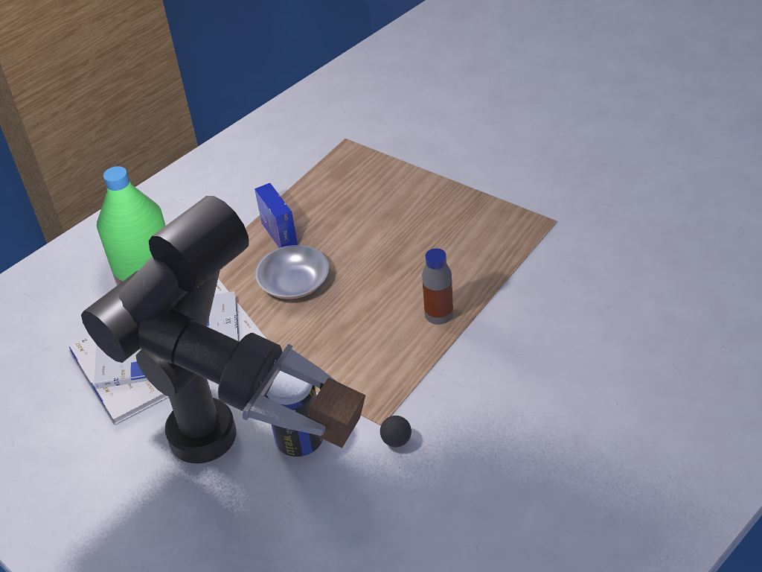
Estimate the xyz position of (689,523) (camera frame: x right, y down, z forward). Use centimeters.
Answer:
(38.7, 29.8, 139.0)

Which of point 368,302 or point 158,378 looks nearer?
point 158,378

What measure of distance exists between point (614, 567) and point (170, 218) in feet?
3.10

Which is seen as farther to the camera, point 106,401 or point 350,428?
point 106,401

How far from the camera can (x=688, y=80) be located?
6.692 feet

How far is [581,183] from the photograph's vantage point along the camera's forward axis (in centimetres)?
186.0

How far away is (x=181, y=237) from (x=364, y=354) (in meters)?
0.54

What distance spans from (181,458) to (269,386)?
0.35 meters

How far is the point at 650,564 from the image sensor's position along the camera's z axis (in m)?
1.35

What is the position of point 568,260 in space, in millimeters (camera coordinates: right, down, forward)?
(294, -40, 1735)

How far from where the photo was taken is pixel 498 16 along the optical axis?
88.16 inches

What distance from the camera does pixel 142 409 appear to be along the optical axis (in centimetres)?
158.3

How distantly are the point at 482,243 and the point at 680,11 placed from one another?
774 mm

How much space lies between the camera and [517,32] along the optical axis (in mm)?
2194

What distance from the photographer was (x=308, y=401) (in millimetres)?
1436

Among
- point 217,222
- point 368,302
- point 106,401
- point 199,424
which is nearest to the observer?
point 217,222

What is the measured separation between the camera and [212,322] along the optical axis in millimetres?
1661
